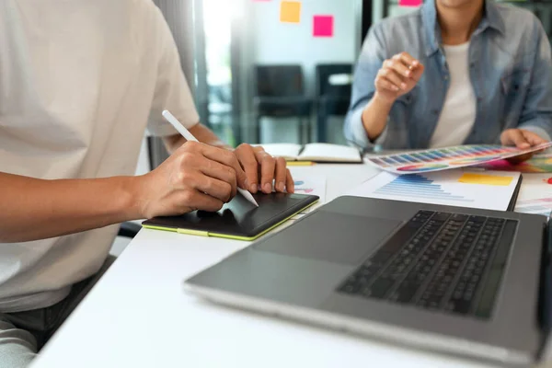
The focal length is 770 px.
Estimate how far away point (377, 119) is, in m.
1.403
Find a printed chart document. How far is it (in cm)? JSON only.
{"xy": [445, 188], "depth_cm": 107.5}
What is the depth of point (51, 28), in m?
1.020
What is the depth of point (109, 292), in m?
0.774
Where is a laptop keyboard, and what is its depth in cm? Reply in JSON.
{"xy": [439, 264], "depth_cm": 77.5}
